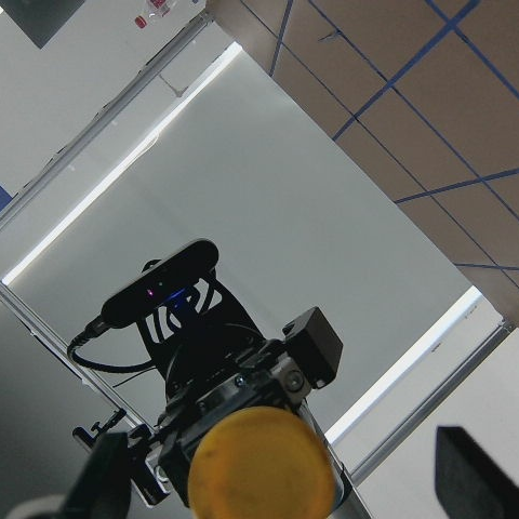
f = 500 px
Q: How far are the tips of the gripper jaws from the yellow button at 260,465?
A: Around 3.2 centimetres to the yellow button at 260,465.
